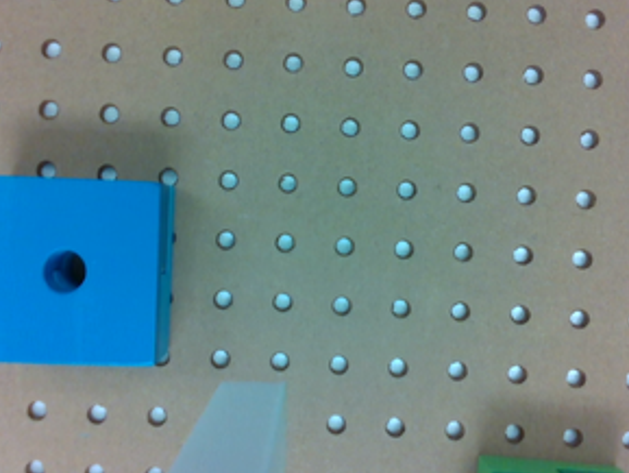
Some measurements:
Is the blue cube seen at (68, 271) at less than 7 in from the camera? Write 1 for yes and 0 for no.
0
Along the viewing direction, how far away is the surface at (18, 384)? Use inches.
around 11.3 in
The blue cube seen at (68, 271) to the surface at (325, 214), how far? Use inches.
around 4.2 in
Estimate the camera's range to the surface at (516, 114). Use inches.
around 11.2 in
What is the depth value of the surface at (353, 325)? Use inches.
around 11.2 in
